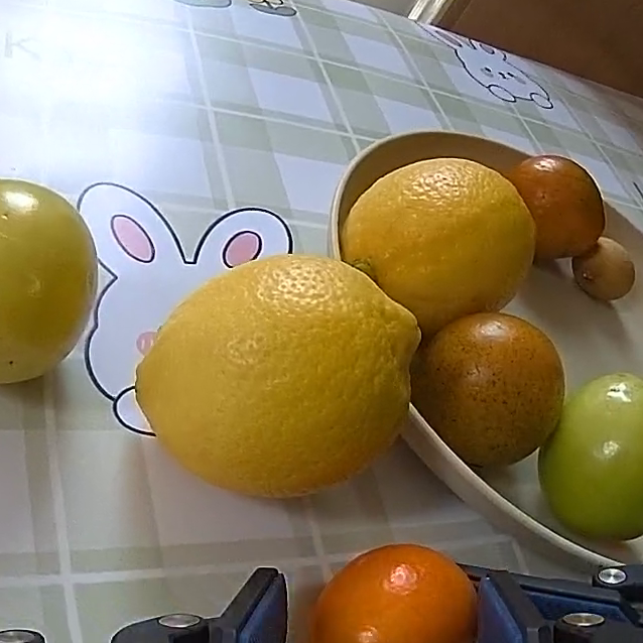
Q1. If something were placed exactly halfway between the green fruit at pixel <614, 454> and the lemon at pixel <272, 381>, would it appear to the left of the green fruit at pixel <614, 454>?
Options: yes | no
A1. yes

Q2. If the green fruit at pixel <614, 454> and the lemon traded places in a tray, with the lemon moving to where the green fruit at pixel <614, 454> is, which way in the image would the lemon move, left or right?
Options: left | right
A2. right

